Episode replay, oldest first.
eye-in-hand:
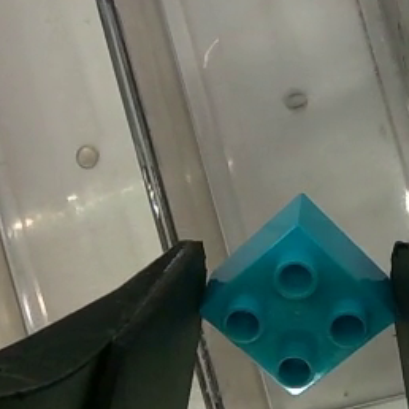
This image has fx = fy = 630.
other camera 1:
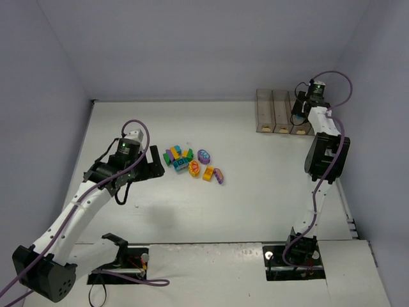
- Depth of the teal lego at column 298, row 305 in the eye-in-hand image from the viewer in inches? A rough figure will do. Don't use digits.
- Five inches.
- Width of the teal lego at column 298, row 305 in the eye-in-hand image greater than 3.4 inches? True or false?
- False.
